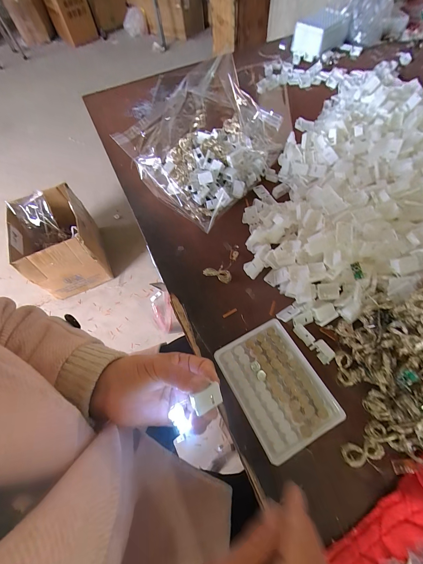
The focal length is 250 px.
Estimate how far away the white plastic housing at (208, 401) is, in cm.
22.3
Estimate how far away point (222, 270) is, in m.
0.379
